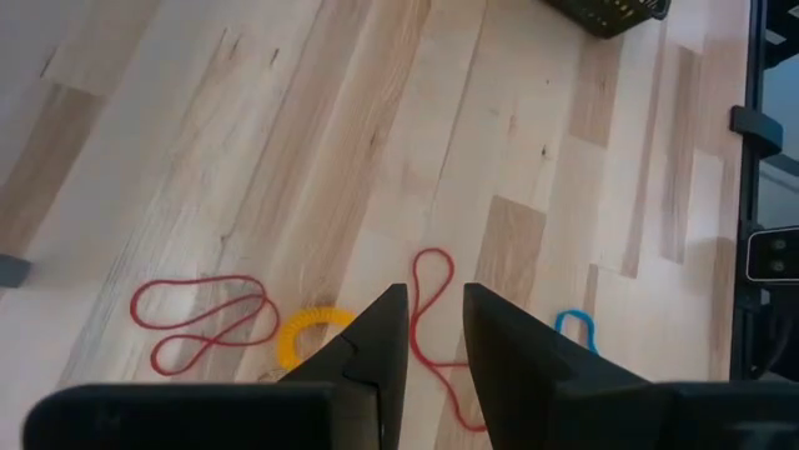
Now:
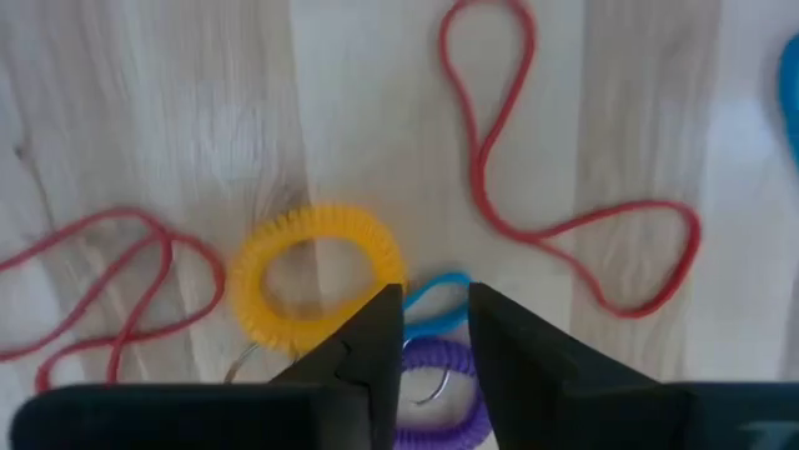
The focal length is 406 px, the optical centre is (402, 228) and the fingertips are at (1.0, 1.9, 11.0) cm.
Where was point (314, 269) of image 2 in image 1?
[322, 339]
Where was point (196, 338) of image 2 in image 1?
[247, 354]
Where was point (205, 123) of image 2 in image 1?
[306, 255]
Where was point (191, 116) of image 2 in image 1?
[302, 250]
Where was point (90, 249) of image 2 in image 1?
[224, 290]
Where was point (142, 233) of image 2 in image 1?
[253, 291]
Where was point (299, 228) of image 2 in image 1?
[323, 316]
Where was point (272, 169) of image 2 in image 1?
[324, 286]
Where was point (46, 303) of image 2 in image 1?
[186, 308]
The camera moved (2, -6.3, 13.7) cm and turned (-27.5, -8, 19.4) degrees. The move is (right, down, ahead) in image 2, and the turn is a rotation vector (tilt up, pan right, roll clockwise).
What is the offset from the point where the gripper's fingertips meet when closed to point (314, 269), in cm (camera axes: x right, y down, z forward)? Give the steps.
Same point in image 1: (322, 339)
Lens distortion: small
Corrected for the turn = (322, 339) rotated by (27.5, 8, -19.4) degrees = (388, 154)
Parallax in y = 154 - 269 = -115 px
Pixels from centre = 154 - 228 = -74 px
Depth = (focal length * move down - pixels from centre * move ahead) / parallax = (406 * (-6.3) - (-74) * 13.7) / (-115) = (-2557.8 - (-1013.8)) / (-115) = -1544 / (-115) = 13.4 cm
Right of the camera = (x - centre x) * depth / focal length = (314 - 402) * 13.4 / 406 = -2.9 cm
Down from the camera = (y - centre y) * depth / focal length = (269 - 228) * 13.4 / 406 = 1.4 cm
Offset = (right, down, depth) - fingertips = (-2.9, 1.4, 13.4) - (1.0, 1.9, 11.0) = (-3.9, -0.5, 2.4) cm
Between the fingers? no
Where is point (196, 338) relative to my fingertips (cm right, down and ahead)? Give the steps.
Same point in image 1: (247, 354)
Lens distortion: small
Corrected for the turn = (247, 354) rotated by (27.5, 8, -19.4) degrees = (329, 188)
Parallax in y = 188 - 338 = -150 px
Pixels from centre = 188 - 228 = -40 px
Depth = (focal length * move down - pixels from centre * move ahead) / parallax = (406 * (-6.3) - (-40) * 13.7) / (-150) = (-2557.8 - (-548)) / (-150) = -2009.8 / (-150) = 13.4 cm
Right of the camera = (x - centre x) * depth / focal length = (196 - 402) * 13.4 / 406 = -6.8 cm
Down from the camera = (y - centre y) * depth / focal length = (338 - 228) * 13.4 / 406 = 3.6 cm
Offset = (right, down, depth) - fingertips = (-6.8, 3.6, 13.4) - (1.0, 1.9, 11.0) = (-7.8, 1.7, 2.4) cm
Between the fingers? no
